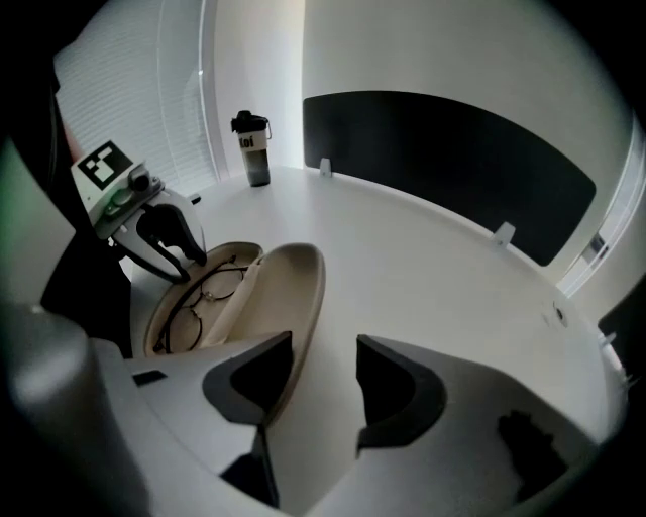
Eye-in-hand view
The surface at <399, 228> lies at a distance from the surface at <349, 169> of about 269 mm.
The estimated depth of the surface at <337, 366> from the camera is 116 mm.
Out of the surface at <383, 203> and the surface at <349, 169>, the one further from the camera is the surface at <349, 169>.
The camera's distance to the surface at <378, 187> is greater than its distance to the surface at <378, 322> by 267 mm.
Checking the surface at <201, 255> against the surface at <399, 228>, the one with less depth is the surface at <201, 255>.
